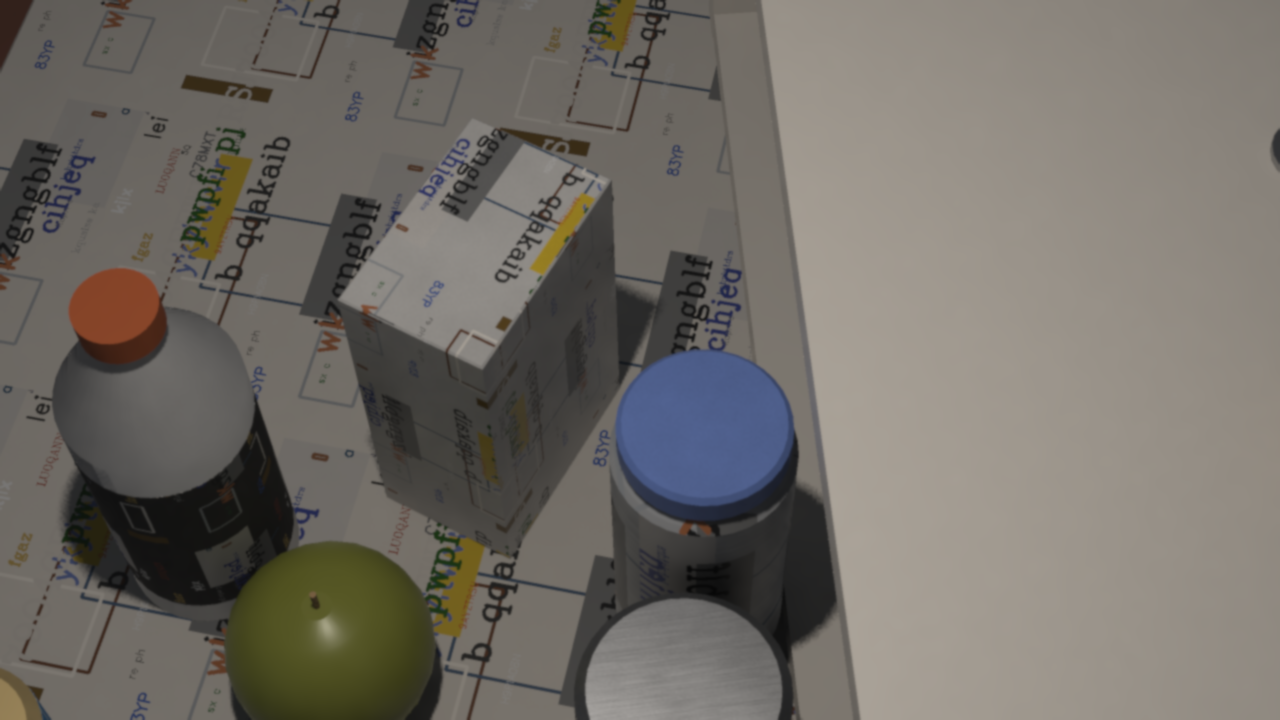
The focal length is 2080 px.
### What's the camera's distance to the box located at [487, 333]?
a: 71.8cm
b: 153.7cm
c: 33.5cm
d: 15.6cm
a: 71.8cm

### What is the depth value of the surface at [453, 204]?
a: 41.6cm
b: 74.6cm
b: 74.6cm

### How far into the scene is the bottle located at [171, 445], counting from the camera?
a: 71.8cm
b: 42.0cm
a: 71.8cm

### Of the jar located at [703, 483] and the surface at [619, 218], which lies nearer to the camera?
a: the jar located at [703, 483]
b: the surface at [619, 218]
a: the jar located at [703, 483]

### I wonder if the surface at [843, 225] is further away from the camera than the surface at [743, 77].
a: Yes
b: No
b: No

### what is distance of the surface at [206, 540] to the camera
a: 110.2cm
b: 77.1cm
b: 77.1cm

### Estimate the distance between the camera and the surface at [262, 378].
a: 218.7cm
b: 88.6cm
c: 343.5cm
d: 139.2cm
b: 88.6cm

